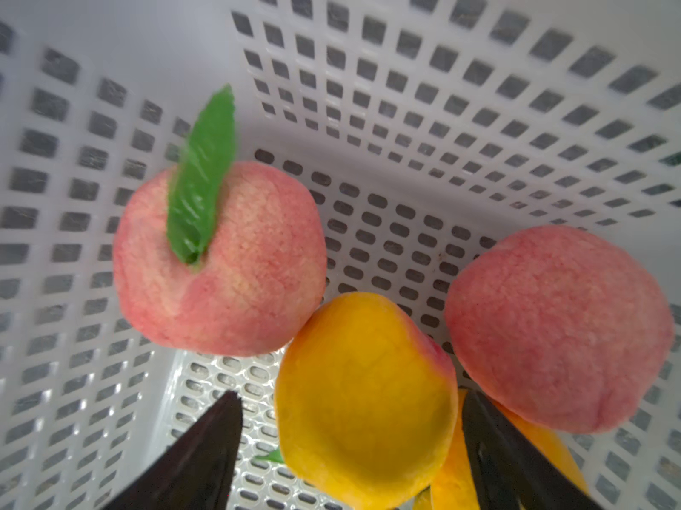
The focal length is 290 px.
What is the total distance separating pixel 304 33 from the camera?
86 mm

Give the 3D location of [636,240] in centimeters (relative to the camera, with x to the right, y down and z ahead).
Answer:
(12.2, -0.6, 11.4)

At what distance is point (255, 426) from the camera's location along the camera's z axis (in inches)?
6.48

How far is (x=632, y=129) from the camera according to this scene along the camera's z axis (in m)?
0.07

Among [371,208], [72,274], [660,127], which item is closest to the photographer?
[660,127]

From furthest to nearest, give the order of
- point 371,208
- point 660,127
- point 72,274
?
point 371,208 > point 72,274 > point 660,127

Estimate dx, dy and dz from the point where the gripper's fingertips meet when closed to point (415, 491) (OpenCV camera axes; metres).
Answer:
(0.020, 0.022, -0.004)

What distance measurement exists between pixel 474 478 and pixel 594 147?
0.10m

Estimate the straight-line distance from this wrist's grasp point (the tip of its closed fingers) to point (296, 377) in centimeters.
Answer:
2.2

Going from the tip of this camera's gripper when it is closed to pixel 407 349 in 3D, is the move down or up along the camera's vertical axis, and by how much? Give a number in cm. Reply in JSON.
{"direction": "up", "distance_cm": 1.8}

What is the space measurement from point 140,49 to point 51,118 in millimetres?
33

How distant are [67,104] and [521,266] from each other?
151mm

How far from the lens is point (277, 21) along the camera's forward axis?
8.6 centimetres

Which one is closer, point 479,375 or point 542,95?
point 542,95

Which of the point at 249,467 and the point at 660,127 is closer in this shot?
the point at 660,127

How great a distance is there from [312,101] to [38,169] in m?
0.09

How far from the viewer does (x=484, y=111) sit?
89 mm

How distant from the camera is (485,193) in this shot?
131mm

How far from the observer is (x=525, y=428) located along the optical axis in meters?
0.11

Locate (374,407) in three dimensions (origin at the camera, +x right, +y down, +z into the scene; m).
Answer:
(0.011, 0.045, 0.091)

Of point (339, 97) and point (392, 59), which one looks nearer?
point (392, 59)

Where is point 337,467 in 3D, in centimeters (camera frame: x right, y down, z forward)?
(-0.1, 6.1, 9.0)

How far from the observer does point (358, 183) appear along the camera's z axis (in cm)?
15.0

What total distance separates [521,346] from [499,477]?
0.04 m

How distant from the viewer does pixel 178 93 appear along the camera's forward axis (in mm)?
111

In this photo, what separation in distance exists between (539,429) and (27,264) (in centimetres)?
18.7

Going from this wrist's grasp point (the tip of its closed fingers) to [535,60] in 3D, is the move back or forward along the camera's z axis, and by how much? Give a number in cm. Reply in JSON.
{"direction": "back", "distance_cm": 2.8}
